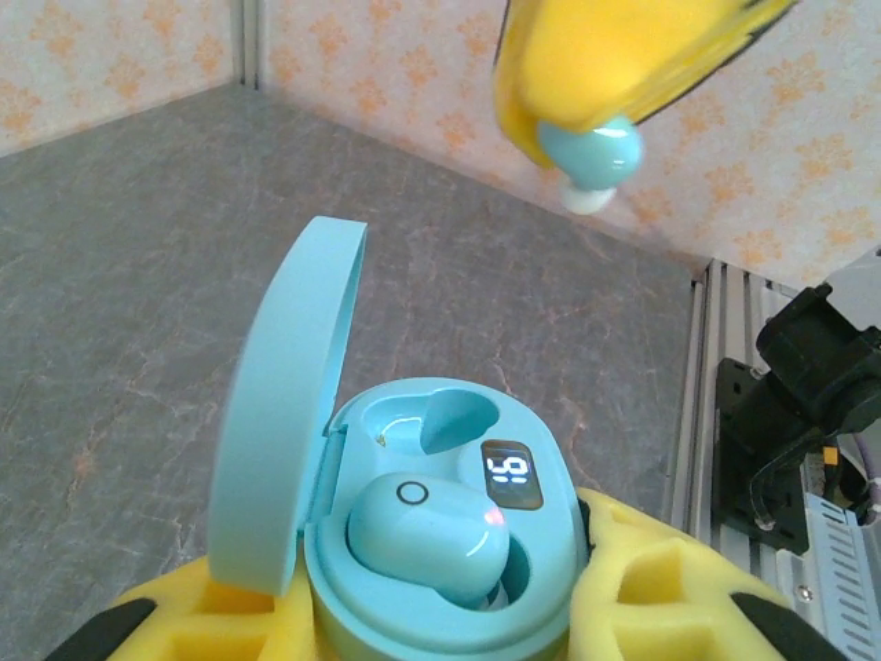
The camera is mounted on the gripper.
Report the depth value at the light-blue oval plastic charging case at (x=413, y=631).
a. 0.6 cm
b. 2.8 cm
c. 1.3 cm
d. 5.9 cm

d

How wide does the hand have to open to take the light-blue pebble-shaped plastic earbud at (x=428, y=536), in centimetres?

1.3 cm

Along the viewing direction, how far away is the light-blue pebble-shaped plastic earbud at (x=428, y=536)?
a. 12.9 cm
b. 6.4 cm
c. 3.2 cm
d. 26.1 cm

b

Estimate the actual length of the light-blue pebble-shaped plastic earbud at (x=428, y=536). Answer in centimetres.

2.1 cm

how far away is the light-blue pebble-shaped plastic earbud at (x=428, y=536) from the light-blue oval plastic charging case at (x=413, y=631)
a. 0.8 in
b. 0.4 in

b

